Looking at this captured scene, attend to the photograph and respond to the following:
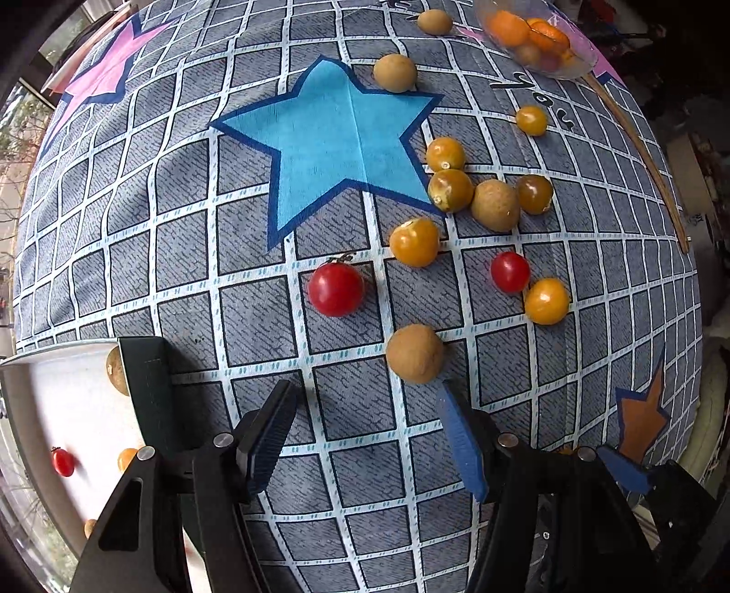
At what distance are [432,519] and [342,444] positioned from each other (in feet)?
0.247

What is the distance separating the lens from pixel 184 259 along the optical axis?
0.117m

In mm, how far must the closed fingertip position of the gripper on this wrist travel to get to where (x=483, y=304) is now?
69

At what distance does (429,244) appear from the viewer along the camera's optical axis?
0.112 metres

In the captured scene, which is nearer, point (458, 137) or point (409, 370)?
point (409, 370)

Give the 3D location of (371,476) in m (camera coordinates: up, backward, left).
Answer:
(-0.083, -0.125, -0.002)

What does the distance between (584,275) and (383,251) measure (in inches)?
5.16

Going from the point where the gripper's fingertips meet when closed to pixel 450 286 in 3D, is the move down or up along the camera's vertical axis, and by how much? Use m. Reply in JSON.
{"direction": "up", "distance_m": 0.047}

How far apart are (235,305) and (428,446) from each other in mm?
115

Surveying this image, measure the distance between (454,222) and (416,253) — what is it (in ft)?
0.115

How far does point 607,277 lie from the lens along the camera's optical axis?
14.2cm

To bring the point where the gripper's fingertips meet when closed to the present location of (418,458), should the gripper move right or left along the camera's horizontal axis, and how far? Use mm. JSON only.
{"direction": "right", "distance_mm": 25}

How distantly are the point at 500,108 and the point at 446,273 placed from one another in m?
0.129

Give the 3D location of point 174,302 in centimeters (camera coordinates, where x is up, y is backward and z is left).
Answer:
(0.5, -11.6, 9.6)

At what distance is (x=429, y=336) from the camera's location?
109mm

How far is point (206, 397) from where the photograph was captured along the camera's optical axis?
0.117 m

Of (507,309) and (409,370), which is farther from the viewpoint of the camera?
(507,309)

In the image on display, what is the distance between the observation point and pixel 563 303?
4.56 inches

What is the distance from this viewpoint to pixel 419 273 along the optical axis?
128 millimetres

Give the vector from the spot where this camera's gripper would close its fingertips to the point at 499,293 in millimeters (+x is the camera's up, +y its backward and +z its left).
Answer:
(44, -2, -67)

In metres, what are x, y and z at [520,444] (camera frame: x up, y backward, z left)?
(-0.040, -0.069, -0.046)

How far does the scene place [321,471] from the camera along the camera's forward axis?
121mm

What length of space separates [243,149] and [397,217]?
0.090 m

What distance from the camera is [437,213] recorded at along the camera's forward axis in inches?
5.13
